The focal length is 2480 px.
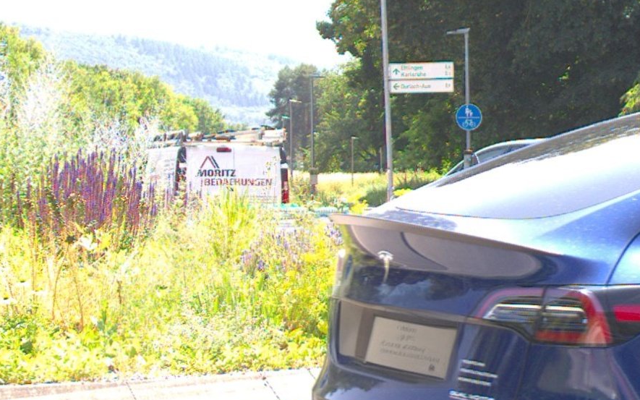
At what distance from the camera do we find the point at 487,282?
622cm

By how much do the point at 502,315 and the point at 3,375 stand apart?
239 inches

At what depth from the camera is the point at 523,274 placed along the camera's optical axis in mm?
6270

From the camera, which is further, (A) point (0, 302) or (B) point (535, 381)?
(A) point (0, 302)

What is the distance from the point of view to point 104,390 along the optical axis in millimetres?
11970

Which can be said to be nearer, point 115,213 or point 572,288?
point 572,288

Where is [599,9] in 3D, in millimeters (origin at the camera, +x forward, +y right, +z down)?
(58967, 6671, -4518)

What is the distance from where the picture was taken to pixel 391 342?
6.37 metres

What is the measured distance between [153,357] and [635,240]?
20.8 ft

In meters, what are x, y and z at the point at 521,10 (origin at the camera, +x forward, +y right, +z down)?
(62.70, 5.10, -4.78)

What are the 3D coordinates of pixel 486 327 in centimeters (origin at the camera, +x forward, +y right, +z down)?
(619, 42, 32)

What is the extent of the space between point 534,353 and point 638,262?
1.87 feet

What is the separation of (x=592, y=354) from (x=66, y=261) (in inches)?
362

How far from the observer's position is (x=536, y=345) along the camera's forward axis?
6111 mm

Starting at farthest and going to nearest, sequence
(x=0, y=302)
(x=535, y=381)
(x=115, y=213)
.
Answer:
(x=115, y=213), (x=0, y=302), (x=535, y=381)

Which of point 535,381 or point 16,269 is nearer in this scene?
point 535,381

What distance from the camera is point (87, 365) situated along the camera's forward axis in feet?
40.3

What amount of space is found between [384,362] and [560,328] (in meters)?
0.47

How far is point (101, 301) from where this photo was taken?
1397cm

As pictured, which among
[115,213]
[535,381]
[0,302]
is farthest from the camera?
[115,213]

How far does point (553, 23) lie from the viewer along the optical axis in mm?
62764

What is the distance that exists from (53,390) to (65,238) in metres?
3.65

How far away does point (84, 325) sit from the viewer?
13.8m
